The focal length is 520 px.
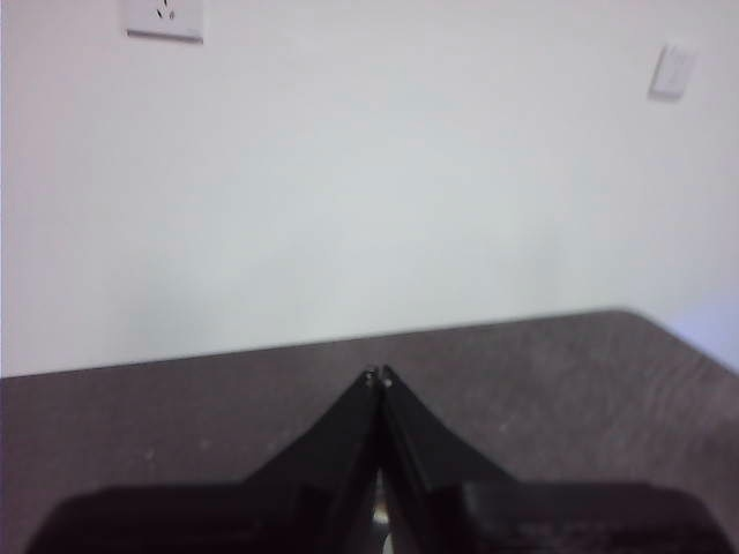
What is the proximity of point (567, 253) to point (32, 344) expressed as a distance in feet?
3.059

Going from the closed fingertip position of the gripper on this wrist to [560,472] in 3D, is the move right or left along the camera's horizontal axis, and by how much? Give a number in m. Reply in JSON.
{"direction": "right", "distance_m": 0.244}

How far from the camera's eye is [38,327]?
74.1 cm

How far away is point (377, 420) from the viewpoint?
11.2cm

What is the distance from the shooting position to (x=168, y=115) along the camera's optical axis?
0.689 m

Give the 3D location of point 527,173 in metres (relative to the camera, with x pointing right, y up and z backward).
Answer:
(0.265, 0.186, -0.936)

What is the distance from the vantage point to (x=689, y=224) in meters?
1.131

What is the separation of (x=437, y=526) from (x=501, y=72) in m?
0.869

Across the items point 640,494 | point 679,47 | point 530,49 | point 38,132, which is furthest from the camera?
point 679,47

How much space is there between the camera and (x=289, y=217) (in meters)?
0.812

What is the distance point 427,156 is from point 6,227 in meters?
0.601

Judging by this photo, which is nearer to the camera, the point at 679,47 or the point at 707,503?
the point at 707,503

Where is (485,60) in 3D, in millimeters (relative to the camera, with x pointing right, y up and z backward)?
(166, 338, -817)

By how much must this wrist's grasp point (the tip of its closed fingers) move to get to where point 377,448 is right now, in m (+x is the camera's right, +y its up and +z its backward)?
(0.000, -0.011, 0.016)

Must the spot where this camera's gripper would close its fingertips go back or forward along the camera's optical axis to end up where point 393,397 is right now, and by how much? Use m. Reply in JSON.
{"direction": "back", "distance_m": 0.022}

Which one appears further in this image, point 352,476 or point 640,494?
point 352,476

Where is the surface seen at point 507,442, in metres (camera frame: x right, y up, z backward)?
(0.183, -0.234, -0.745)

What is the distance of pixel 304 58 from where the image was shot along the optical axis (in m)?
0.720

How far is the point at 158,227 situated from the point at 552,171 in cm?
67.1

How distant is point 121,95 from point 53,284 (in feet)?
0.912

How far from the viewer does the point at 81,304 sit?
2.464 ft

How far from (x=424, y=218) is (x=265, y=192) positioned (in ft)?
0.910

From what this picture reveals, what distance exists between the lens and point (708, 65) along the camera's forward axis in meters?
0.965

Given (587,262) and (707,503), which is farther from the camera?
(587,262)

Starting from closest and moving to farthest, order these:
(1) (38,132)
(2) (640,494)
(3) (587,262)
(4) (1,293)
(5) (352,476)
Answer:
(2) (640,494)
(5) (352,476)
(1) (38,132)
(4) (1,293)
(3) (587,262)

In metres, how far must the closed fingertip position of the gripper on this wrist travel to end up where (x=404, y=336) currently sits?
0.843

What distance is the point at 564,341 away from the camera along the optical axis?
101.9cm
